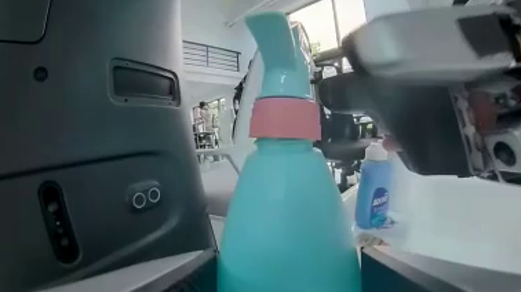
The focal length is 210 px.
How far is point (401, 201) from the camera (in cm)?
29.3
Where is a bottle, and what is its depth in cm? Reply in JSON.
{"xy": [285, 258], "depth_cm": 6.6}
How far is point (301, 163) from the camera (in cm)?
7.4
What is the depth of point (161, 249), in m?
0.265
